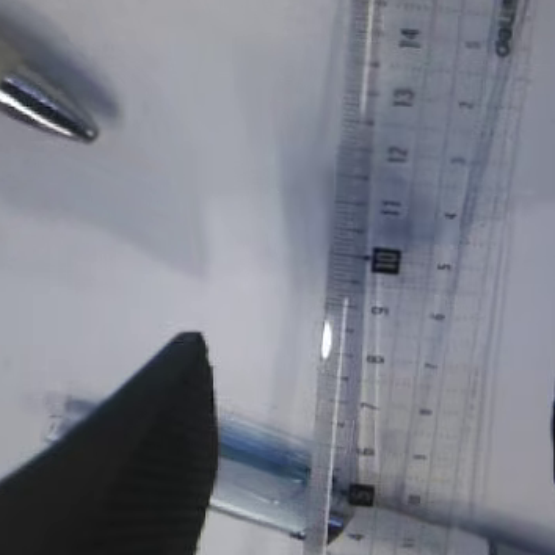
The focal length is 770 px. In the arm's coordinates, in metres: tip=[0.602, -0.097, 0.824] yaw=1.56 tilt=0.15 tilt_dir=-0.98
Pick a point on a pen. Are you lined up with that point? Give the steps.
Pen: at (261, 478)
Where the gripper would land: (393, 261)
Offset right in the picture ≈ -0.025 m
Offset up in the picture ≈ -0.048 m
Picture right, in the arm's axes = (cos(yaw), sin(yaw)) = (cos(1.56), sin(1.56)) = (0.011, 1.000)
Picture up, in the arm's axes = (-sin(yaw), cos(yaw)) = (-1.000, 0.011)
Move = offset right × picture right + offset up × picture up = -0.025 × (0.011, 1.000) + (-0.048) × (-1.000, 0.011) = (0.048, -0.026) m
New position = tip + move = (0.602, -0.097) + (0.048, -0.026) = (0.650, -0.123) m
Distance to move = √(0.048² + (-0.026)²) = 0.055 m
Lined up (within 0.02 m)? 0.055 ≥ 0.02, so no
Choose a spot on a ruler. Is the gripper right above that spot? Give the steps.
Ruler: at (424, 221)
Where the gripper would land: (393, 261)
Offset right in the picture ≈ 0.005 m
Offset up in the picture ≈ 0.008 m
Picture right, in the arm's axes = (cos(yaw), sin(yaw)) = (cos(1.56), sin(1.56)) = (0.011, 1.000)
Picture up, in the arm's axes = (-sin(yaw), cos(yaw)) = (-1.000, 0.011)
Move = offset right × picture right + offset up × picture up = 0.005 × (0.011, 1.000) + 0.008 × (-1.000, 0.011) = (-0.008, 0.005) m
New position = tip + move = (0.602, -0.097) + (-0.008, 0.005) = (0.594, -0.092) m
Distance to move = √((-0.008)² + 0.005²) = 0.009 m
Lined up (within 0.02 m)? 0.009 < 0.02, so yes
